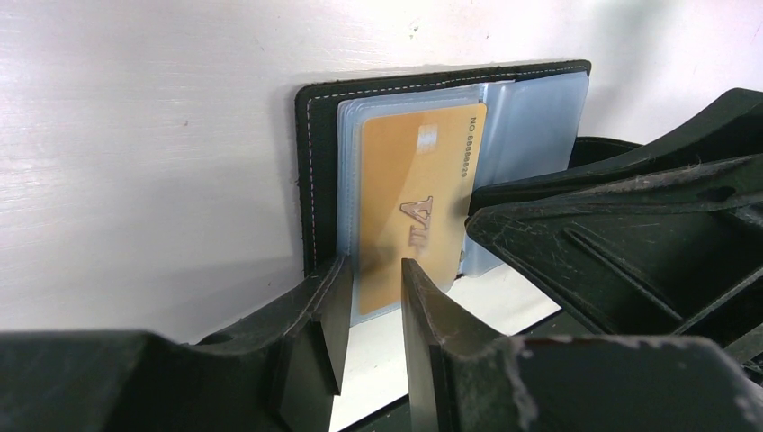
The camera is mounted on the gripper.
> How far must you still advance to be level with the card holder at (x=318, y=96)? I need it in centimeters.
Looks like 2.2 centimeters.
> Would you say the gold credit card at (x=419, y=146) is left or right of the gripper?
Confirmed: right.
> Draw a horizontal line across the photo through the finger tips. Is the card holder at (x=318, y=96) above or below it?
In the photo, the card holder at (x=318, y=96) is above the finger tips.
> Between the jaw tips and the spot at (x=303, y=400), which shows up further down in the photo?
In the photo, the spot at (x=303, y=400) appears further down.
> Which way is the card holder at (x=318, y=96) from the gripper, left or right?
It's left for the card holder at (x=318, y=96).
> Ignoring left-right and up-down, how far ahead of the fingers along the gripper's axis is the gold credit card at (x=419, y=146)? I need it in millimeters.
Approximately 29 millimeters.
